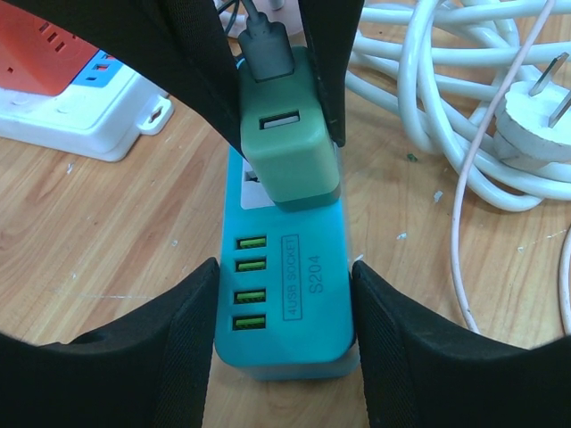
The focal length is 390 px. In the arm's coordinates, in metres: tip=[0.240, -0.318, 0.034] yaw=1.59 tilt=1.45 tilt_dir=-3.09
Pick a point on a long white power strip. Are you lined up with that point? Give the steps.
Long white power strip: pixel (88, 122)
Spot straight below the gripper: (289, 265)
Gap right in the image ≈ -0.114 m
Gap up in the image ≈ 0.093 m
Image right, in the arm's axes = (cos(yaw), sin(yaw)) = (cos(1.59), sin(1.59)) = (-0.019, 1.000)
Image up, in the arm's axes = (-sin(yaw), cos(yaw)) = (-1.000, -0.019)
Move = gap right × image right + gap up × image up = -0.114 × (-0.019, 1.000) + 0.093 × (-1.000, -0.019) = (-0.091, -0.116) m
New position = tip + move = (0.240, -0.318) + (-0.091, -0.116) = (0.149, -0.434) m
Length of the move = √((-0.091)² + (-0.116)²) = 0.147 m
Lined up (within 0.02 m)? 0.147 ≥ 0.02, so no
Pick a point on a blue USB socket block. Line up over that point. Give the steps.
Blue USB socket block: pixel (285, 336)
Spot straight below the gripper: (289, 265)
Gap right in the image ≈ 0.001 m
Gap up in the image ≈ -0.030 m
Image right, in the arm's axes = (cos(yaw), sin(yaw)) = (cos(1.59), sin(1.59)) = (-0.019, 1.000)
Image up, in the arm's axes = (-sin(yaw), cos(yaw)) = (-1.000, -0.019)
Move = gap right × image right + gap up × image up = 0.001 × (-0.019, 1.000) + (-0.030) × (-1.000, -0.019) = (0.030, 0.002) m
New position = tip + move = (0.240, -0.318) + (0.030, 0.002) = (0.270, -0.316) m
Length of the move = √(0.030² + 0.002²) = 0.030 m
Lined up before moving (within 0.02 m)? 0.030 ≥ 0.02, so no
